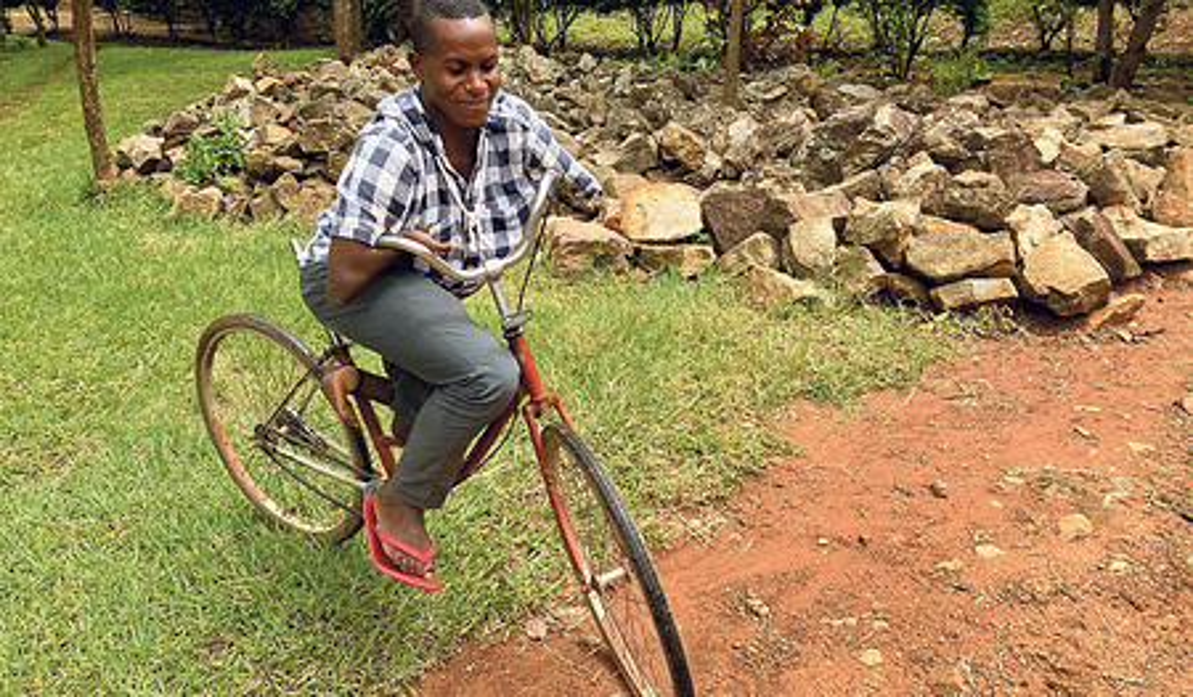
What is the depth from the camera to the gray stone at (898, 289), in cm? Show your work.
Opposite edges: (873, 284), (929, 290)
Actual span across the view ≈ 31.7 cm
Span in the image = √((929 - 873)² + (290 - 284)²) = 56 px
Focal length ≈ 890 px
Distance = focal length · actual span / span in the image = 890 · 31.7 / 56 = 503.8 cm
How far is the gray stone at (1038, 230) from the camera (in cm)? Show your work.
Opposite edges: (1016, 253), (1062, 223)
Actual span across the view ≈ 30.6 cm
Span in the image = √((1062 - 1016)² + (253 - 223)²) = 55 px
Distance = focal length · actual span / span in the image = 890 · 30.6 / 55 = 495.2 cm
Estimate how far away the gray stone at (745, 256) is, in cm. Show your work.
Opposite edges: (717, 260), (780, 251)
Actual span across the view ≈ 37.8 cm
Span in the image = √((780 - 717)² + (260 - 251)²) = 64 px
Distance = focal length · actual span / span in the image = 890 · 37.8 / 64 = 525.7 cm
